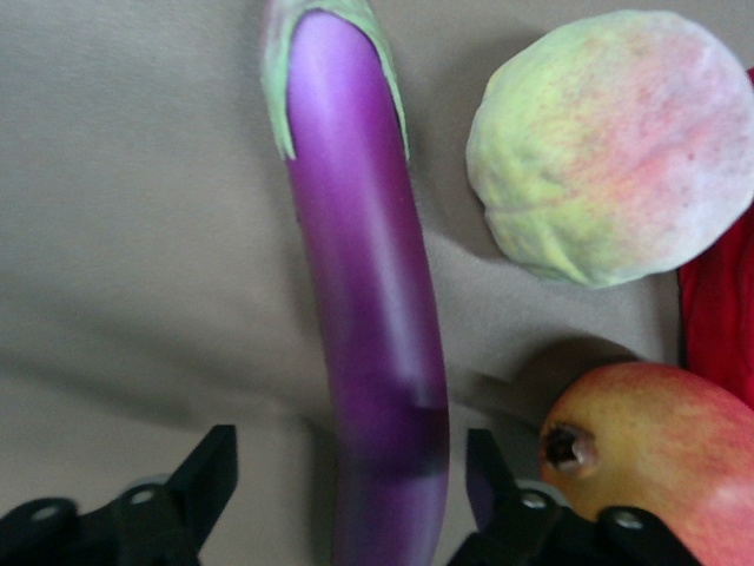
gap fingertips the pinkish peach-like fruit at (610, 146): 12.9 cm
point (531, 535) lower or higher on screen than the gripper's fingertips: lower
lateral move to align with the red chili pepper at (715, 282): 13.4 cm right
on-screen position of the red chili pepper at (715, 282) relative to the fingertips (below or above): above
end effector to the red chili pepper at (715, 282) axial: 0.9 cm
